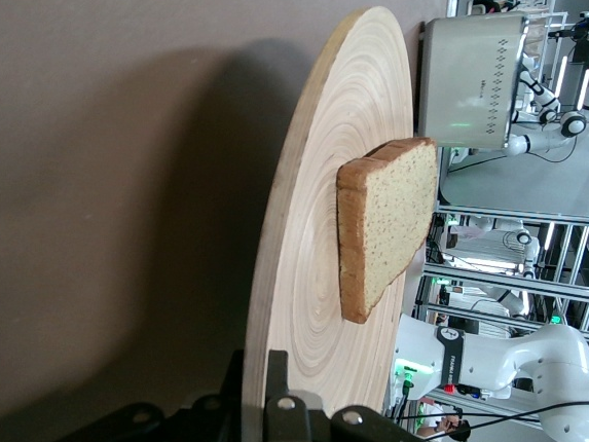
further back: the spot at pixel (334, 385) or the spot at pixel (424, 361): spot at pixel (424, 361)
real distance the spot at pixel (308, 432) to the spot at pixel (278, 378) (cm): 3.5
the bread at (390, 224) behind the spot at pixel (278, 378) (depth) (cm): 14.3
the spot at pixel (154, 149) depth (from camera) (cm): 14.7
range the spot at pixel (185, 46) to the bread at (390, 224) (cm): 17.9
